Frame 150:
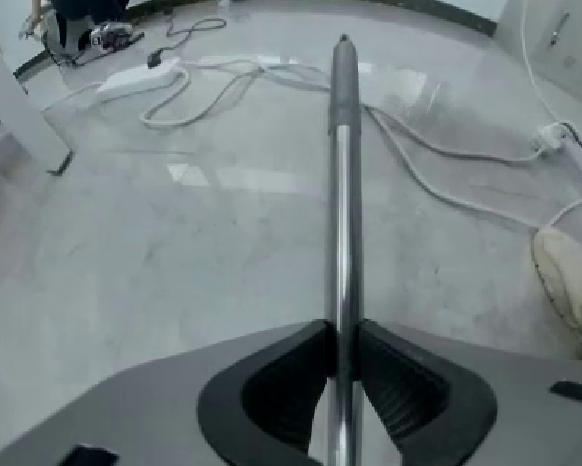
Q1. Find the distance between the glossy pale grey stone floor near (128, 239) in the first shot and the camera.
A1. Maybe 25.8 cm.

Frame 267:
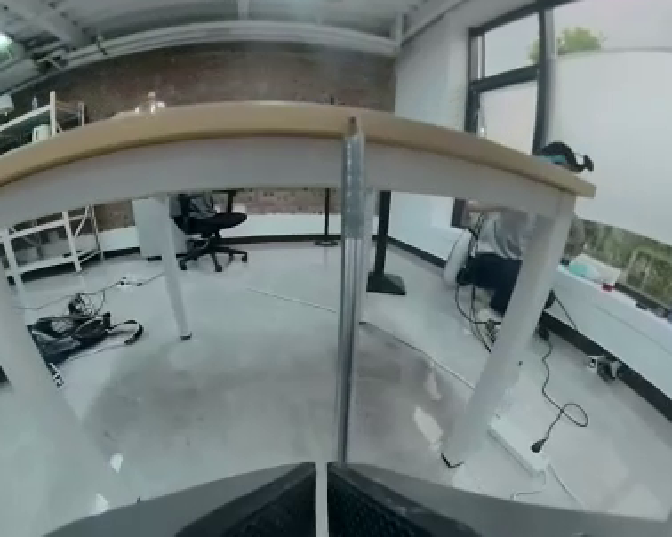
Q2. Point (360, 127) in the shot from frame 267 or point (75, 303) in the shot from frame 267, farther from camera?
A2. Point (75, 303) in the shot from frame 267.

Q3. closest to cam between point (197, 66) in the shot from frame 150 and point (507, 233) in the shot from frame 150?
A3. Point (507, 233) in the shot from frame 150, I think.

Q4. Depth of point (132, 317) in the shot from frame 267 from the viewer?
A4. Depth: 125.9 cm.

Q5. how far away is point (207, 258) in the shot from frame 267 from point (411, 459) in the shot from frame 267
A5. Approximately 242.8 cm.

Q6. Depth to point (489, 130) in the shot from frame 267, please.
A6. About 233.2 cm from the camera.

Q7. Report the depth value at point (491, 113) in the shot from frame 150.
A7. Looks like 33.1 cm.

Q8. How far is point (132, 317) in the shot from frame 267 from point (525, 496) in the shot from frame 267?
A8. roughly 188.4 cm

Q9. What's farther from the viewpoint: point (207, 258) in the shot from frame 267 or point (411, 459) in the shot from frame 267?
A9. Point (207, 258) in the shot from frame 267 is further.

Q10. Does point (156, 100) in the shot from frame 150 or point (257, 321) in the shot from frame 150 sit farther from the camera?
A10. I'd go with point (156, 100) in the shot from frame 150.

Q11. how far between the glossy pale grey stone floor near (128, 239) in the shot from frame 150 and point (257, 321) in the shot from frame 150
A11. About 19.3 cm apart.

